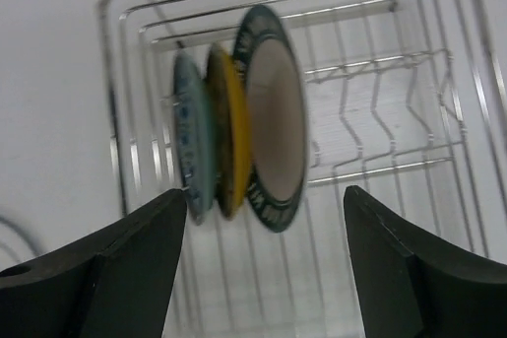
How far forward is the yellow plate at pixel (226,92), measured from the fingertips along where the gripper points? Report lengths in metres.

The forward offset of the yellow plate at pixel (226,92) from the gripper's fingertips along the approach axis is 0.125 m.

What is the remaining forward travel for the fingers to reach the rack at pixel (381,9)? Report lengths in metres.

Along the tool axis, the rack at pixel (381,9) sits beyond the tool tip by 0.299 m.

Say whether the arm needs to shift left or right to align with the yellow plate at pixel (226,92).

For alignment with the yellow plate at pixel (226,92), the direction of travel is left.

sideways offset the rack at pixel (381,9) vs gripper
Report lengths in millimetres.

The side-to-side move that centers the gripper on the rack at pixel (381,9) is 119 mm to the right.

